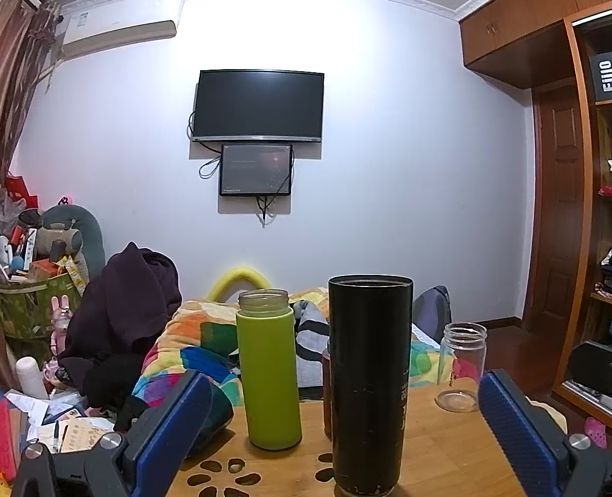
Q1. I'm wondering how far point x=344, y=48 is from point x=262, y=75. Give it in m. Roughly is fine. Leave out the unit.
A1. 0.6

Q2. Is point x=81, y=291 at a shallower depth than point x=411, y=141?
A2. Yes.

Q3. Find a green bottle and give the pixel.
A3. x=269, y=370

Q4. Give a pixel on a tall black cup, and its distance along the optical axis in m.
A4. x=371, y=388, 0.2 meters

